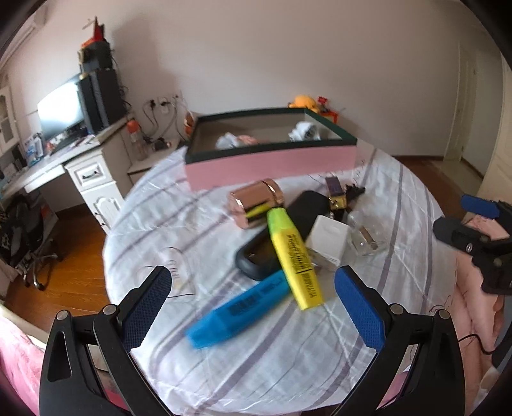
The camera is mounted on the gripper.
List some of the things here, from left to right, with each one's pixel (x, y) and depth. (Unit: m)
1. white desk: [98, 168], 0.778 m
2. black computer tower: [111, 108], 0.833 m
3. clear glass bottle: [139, 146], 1.010 m
4. pink box: [206, 167], 0.271 m
5. blue highlighter: [225, 322], 0.132 m
6. rose gold cylinder: [249, 205], 0.205 m
7. yellow highlighter: [291, 250], 0.167 m
8. orange plush toy: [302, 101], 1.113 m
9. white cube: [325, 243], 0.178 m

